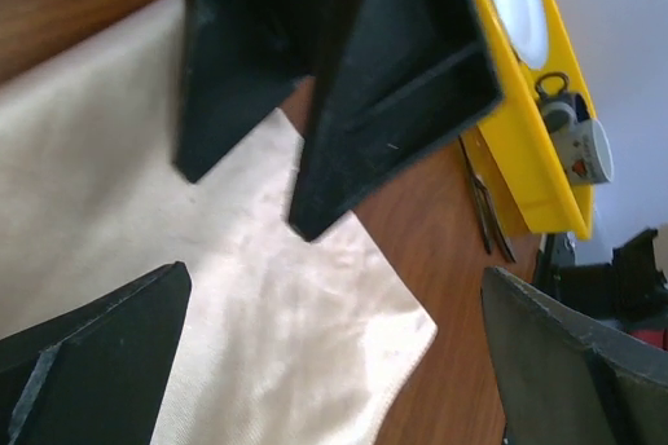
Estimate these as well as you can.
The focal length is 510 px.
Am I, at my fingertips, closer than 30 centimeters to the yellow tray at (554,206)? No.
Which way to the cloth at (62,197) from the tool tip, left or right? Left.
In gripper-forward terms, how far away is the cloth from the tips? Approximately 3.9 centimeters.
